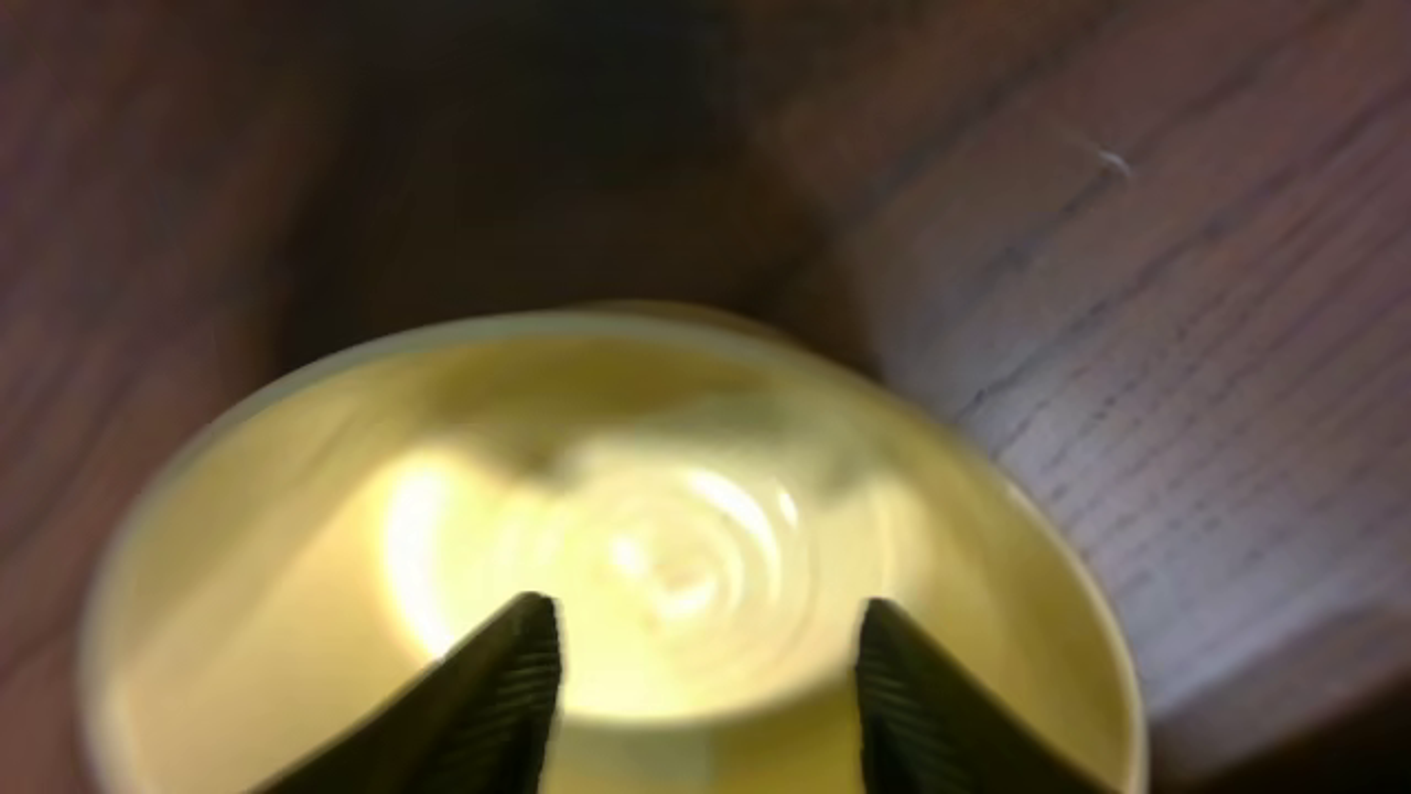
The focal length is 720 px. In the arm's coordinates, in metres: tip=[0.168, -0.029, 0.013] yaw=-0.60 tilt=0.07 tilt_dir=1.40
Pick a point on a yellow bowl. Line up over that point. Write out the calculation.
Yellow bowl: at (614, 459)
Going straight down, the gripper lands at: (704, 545)
Error right in the image ≈ -0.014 m
Error up in the image ≈ 0.016 m
Image right, in the arm's axes = (cos(yaw), sin(yaw)) = (cos(-0.60), sin(-0.60)) = (0.825, -0.565)
Image up, in the arm's axes = (-sin(yaw), cos(yaw)) = (0.565, 0.825)
Move = error right × image right + error up × image up = -0.014 × (0.825, -0.565) + 0.016 × (0.565, 0.825) = (-0.003, 0.021) m
Goal = tip + move = (0.168, -0.029) + (-0.003, 0.021) = (0.165, -0.008) m
Distance to move = √((-0.003)² + 0.021²) = 0.021 m
Lined up already (within 0.02 m)? 0.021 ≥ 0.02, so no
